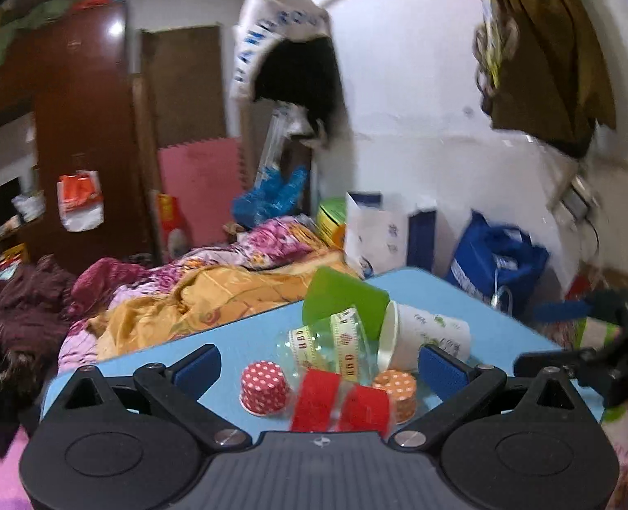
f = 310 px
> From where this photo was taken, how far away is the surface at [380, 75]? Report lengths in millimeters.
963 mm.
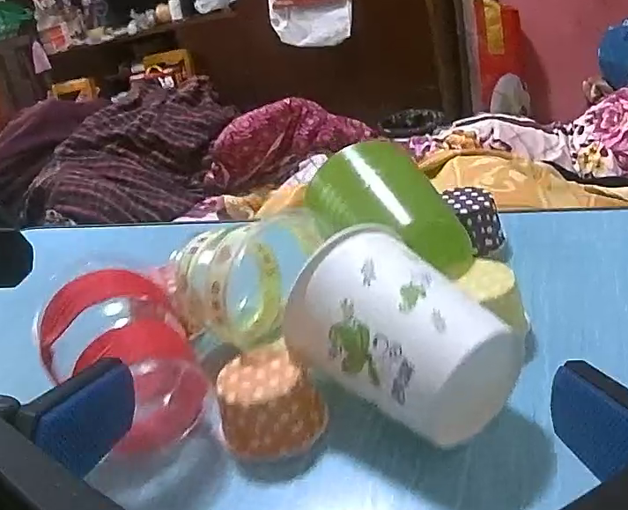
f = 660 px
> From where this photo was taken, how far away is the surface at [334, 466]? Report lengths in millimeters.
251 mm.
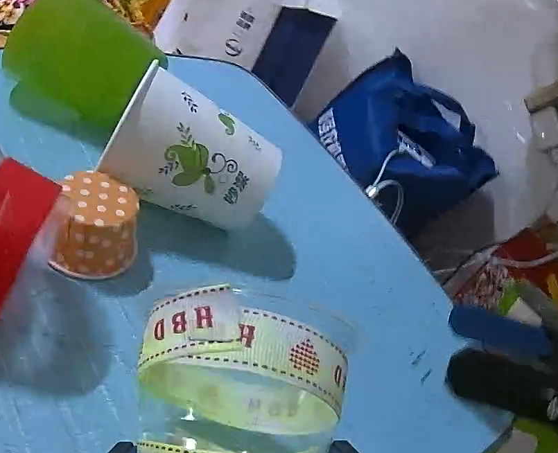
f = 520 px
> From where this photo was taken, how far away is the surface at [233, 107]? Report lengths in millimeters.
401 mm.
